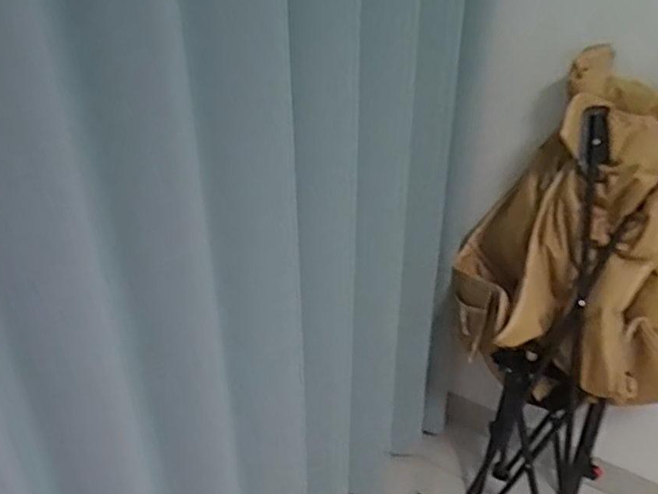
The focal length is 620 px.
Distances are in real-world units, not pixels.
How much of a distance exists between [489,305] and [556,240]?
0.172m

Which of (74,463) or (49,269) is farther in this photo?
(74,463)

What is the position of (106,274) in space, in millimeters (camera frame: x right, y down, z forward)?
(-309, 37, 832)

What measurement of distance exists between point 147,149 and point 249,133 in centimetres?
14.0

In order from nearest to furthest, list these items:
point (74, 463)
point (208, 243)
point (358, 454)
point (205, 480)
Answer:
1. point (208, 243)
2. point (74, 463)
3. point (205, 480)
4. point (358, 454)

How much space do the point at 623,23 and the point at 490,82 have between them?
293 mm

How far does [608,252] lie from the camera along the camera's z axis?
1189 mm

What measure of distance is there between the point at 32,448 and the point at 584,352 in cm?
97.0

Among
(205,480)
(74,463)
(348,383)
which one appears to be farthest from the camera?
(348,383)

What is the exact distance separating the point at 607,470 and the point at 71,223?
1280 mm

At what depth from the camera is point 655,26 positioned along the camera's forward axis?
1.363 m

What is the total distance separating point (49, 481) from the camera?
97.2 cm

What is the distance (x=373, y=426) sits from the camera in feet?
4.493

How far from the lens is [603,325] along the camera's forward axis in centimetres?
113.7

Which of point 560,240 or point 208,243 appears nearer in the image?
point 208,243

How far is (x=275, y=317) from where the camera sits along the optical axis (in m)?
1.023

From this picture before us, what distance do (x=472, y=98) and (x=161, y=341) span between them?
2.598 ft

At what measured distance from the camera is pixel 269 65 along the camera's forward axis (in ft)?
2.623

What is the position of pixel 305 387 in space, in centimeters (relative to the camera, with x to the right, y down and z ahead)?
(-4.5, 26.8, 115.9)

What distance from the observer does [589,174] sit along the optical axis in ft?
3.877

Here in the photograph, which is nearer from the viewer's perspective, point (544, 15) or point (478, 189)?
point (544, 15)

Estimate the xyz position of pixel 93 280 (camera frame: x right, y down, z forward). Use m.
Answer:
(-0.327, 0.046, 0.830)

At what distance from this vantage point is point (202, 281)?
36.28 inches
